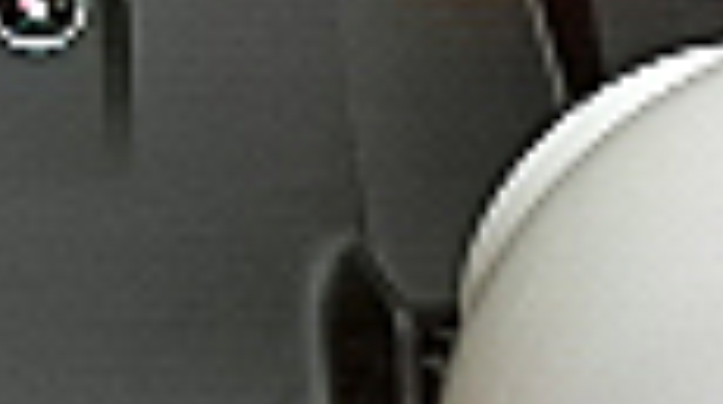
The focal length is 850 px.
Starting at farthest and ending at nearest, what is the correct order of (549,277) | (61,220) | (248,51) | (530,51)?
(530,51) → (248,51) → (61,220) → (549,277)

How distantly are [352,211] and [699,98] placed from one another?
330mm

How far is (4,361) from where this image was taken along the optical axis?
1.259 ft

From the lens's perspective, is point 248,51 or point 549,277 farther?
point 248,51

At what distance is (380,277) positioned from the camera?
45.7 cm

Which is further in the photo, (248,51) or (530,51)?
(530,51)

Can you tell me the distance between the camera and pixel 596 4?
1.950 feet

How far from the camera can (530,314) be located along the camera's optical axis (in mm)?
149

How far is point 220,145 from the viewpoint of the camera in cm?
45.7

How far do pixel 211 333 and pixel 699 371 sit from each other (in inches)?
12.93

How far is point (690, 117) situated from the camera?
15.4 cm

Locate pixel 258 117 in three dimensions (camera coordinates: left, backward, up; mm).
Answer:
(58, -471, 47)

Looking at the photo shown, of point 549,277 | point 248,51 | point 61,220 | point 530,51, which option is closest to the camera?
point 549,277

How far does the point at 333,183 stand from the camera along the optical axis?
480mm

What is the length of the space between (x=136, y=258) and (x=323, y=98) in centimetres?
14.6

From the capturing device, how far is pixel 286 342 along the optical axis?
43.3cm

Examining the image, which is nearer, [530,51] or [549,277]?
[549,277]

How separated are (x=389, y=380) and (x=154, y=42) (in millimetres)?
220

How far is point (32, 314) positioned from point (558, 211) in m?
0.31

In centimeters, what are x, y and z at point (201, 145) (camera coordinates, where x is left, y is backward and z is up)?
(8.6, -45.3, 3.0)

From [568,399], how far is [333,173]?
1.167 feet

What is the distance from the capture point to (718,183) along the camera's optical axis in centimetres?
13.7

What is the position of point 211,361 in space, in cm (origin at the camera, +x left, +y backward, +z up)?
(7.5, -41.7, -7.9)
